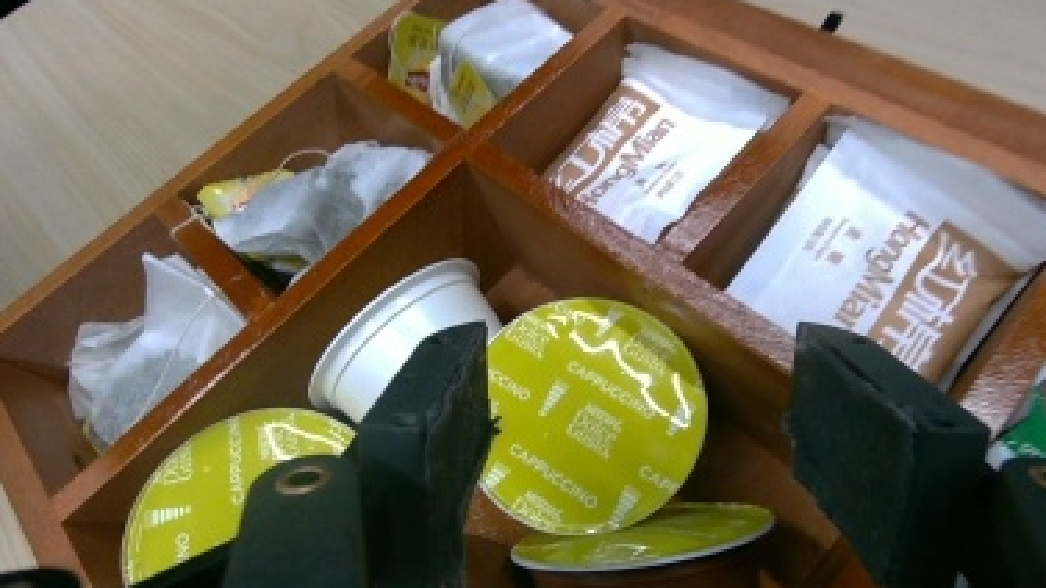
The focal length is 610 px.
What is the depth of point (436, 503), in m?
0.070
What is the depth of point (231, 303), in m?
0.151
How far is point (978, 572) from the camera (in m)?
0.061
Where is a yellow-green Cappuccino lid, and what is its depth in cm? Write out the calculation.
Location: (597, 400)
Endpoints: (588, 530), (603, 300)
Size in pixels = √((603 − 588)² + (530 − 300)²) = 230 px
Actual size ≈ 5.1 cm
Depth = focal length × actual size ÷ size in pixels = 610 × 5.1 ÷ 230 = 13.5 cm
